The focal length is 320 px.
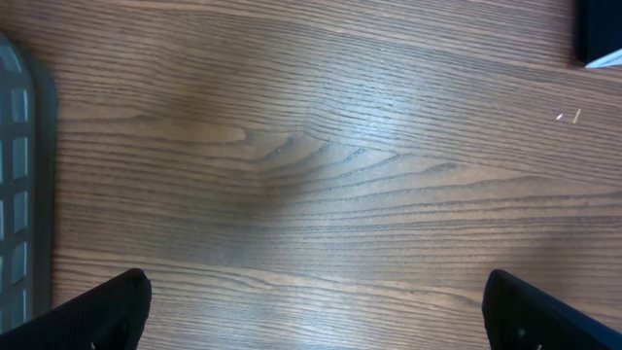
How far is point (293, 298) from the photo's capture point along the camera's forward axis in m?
0.292

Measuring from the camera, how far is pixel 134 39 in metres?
0.243

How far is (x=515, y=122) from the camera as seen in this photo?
0.279 m

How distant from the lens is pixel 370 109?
0.875ft

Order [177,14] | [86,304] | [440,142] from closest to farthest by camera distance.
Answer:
[86,304] < [177,14] < [440,142]

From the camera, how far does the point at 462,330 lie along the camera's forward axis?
0.312 m

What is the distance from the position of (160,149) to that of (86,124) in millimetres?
60

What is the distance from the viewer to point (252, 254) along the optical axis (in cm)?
28.1

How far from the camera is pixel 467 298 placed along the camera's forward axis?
1.002 ft

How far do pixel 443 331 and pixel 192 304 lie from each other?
0.795ft

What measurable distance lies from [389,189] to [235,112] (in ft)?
0.483

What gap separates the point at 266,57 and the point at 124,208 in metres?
0.173

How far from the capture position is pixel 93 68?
0.801 ft

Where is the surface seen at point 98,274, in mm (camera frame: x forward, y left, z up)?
(273, 186, -86)

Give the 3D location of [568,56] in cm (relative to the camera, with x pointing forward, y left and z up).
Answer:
(27.2, -22.3, 10.4)

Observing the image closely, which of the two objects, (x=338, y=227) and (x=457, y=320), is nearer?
(x=338, y=227)

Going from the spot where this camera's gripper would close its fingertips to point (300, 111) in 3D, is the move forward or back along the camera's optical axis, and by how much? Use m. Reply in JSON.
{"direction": "forward", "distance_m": 0.167}

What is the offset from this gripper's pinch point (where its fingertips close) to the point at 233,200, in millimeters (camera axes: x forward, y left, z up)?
(176, 66, 12)

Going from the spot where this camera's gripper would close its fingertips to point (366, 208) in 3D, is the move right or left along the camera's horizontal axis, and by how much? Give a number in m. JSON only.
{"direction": "right", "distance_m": 0.050}

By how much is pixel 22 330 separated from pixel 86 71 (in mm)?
245

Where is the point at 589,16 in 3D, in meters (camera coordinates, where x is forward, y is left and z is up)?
(0.257, -0.228, 0.131)

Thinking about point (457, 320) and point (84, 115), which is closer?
point (84, 115)

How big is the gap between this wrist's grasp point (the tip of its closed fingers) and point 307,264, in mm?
197

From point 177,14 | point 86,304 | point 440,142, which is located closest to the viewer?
point 86,304

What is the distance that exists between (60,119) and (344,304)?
288mm

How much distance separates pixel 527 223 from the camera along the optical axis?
11.69 inches

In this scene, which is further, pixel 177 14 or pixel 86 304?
pixel 177 14
